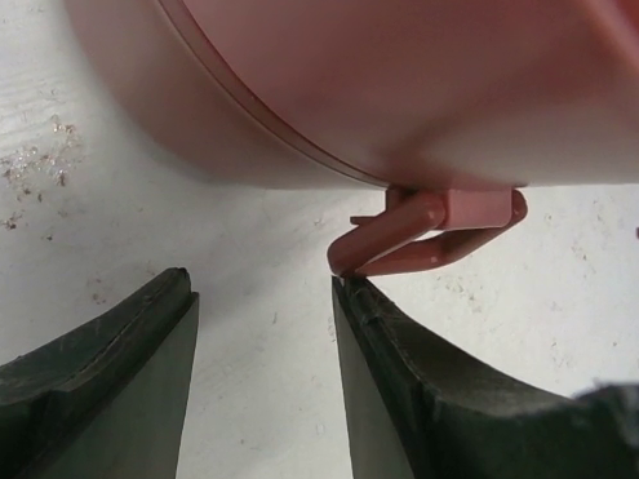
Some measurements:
distance from pixel (300, 285) to pixel (600, 336)? (in centimeters)
Answer: 20.0 centimetres
What's the camera's distance to pixel (300, 285)? (in centimeters)
Answer: 22.1 centimetres
Distance from camera: which is greater, pixel (600, 336) or pixel (25, 398)?
Answer: pixel (600, 336)
